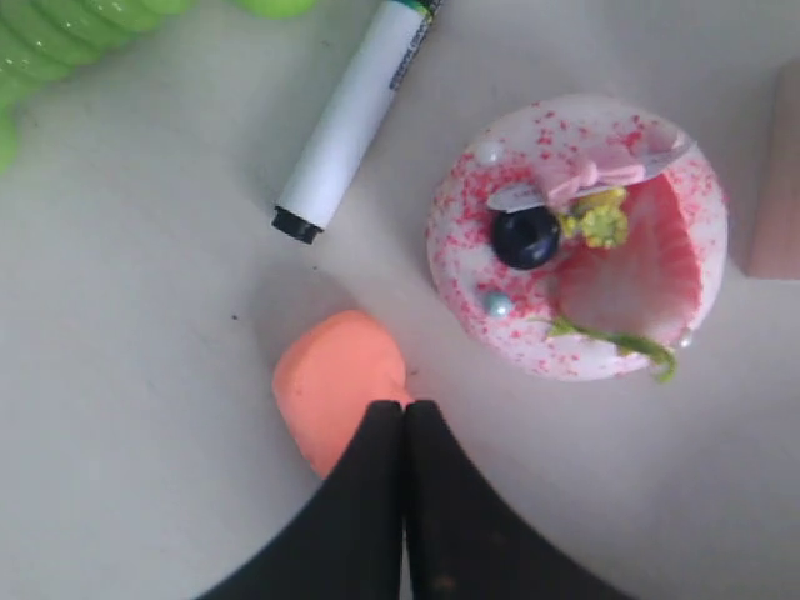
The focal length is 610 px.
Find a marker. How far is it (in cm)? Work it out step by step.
Position in the image: (359, 105)
Endpoints: (331, 100), (379, 124)
Apparent size = sqrt((379 - 331)^2 + (124 - 100)^2) = 54 px
Real size: about 1.5 cm
Depth = focal length * real size / apparent size = 610 * 1.5 / 54 = 16.9 cm
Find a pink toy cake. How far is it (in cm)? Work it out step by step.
Position in the image: (579, 224)
Endpoints: (457, 163), (707, 311)
Apparent size = sqrt((707 - 457)^2 + (311 - 163)^2) = 291 px
Real size: about 6.4 cm
Depth = focal length * real size / apparent size = 610 * 6.4 / 291 = 13.4 cm
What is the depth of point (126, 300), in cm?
18.4
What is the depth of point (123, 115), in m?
0.186
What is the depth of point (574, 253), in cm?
13.2
